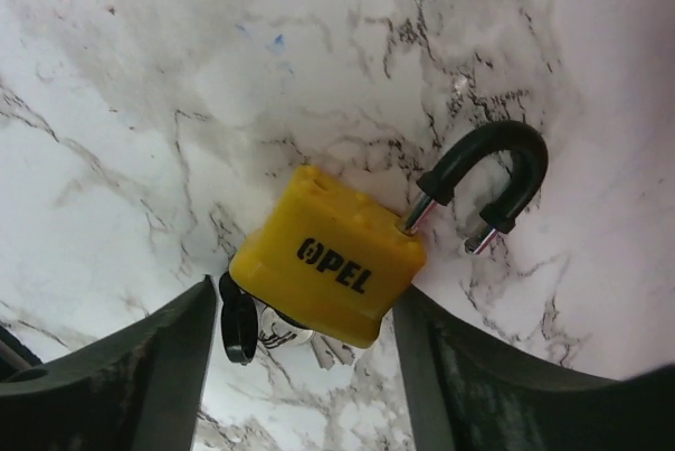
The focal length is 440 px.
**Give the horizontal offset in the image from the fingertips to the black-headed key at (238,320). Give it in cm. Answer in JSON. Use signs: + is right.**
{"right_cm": -2.2}

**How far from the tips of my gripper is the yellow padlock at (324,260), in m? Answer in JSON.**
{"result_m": 0.032}

